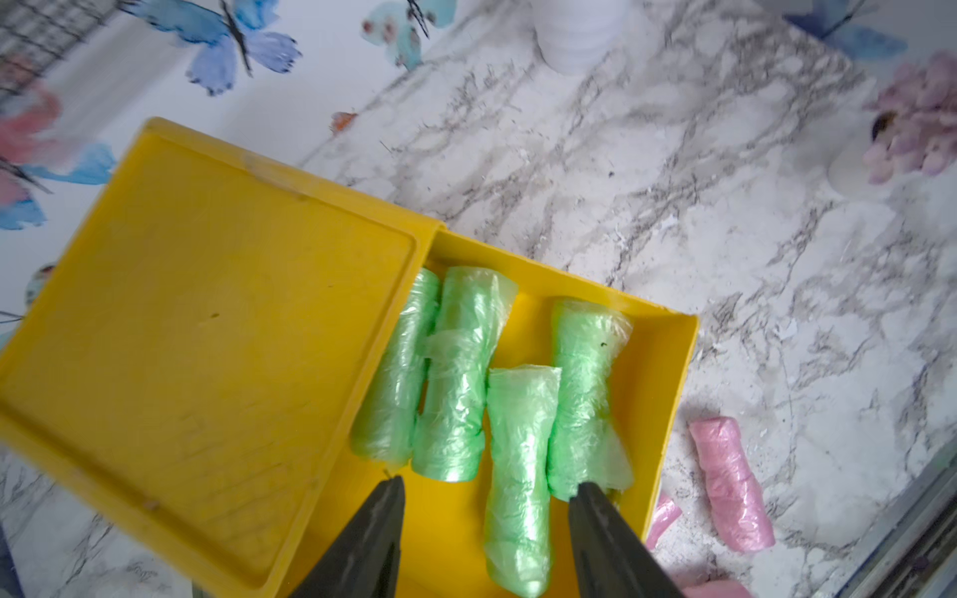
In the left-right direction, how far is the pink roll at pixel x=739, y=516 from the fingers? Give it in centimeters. I'd say 22.0 centimeters right.
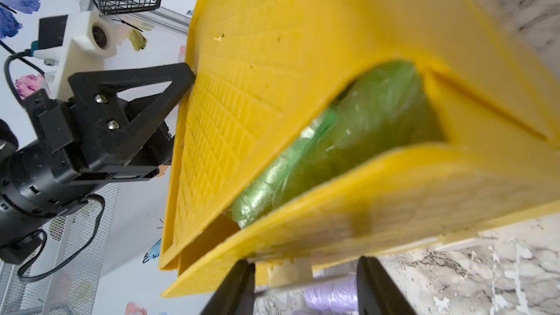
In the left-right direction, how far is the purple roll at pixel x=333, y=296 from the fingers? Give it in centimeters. I'd say 3.6 centimeters right.
